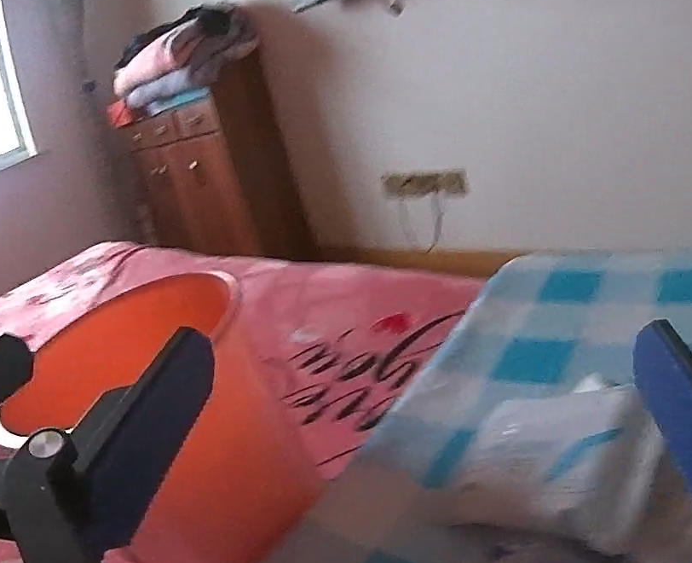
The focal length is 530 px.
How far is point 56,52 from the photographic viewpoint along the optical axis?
231.8 cm

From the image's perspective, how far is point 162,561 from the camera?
0.28 meters

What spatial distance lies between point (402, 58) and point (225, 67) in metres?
0.74

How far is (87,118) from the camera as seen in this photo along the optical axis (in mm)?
2516

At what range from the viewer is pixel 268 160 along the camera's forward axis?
214.0 centimetres

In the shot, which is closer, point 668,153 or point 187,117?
point 668,153

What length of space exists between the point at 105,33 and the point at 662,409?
3061 mm

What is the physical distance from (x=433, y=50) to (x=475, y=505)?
154.1cm

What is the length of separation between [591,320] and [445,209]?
1453mm

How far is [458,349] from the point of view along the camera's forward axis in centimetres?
44.5

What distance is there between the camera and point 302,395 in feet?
2.13

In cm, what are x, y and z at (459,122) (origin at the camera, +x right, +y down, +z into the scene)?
(36.5, -51.1, 161.1)

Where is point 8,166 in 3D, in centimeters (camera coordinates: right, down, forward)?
(-177.1, -48.4, 226.8)

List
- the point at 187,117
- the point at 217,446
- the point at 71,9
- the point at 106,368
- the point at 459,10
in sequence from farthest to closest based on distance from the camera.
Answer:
the point at 71,9 > the point at 187,117 > the point at 459,10 > the point at 106,368 > the point at 217,446

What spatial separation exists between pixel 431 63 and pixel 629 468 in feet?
5.17

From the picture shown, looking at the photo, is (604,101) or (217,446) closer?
(217,446)

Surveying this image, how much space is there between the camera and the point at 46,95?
2.34m

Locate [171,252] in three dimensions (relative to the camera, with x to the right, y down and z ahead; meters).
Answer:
(-0.460, -0.061, 1.330)

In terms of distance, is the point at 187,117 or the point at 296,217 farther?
the point at 296,217

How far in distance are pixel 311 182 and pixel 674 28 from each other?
5.085 ft

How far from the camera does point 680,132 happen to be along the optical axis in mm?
1172

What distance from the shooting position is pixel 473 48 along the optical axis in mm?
1443

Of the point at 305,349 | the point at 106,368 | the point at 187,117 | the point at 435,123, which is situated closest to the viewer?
the point at 106,368
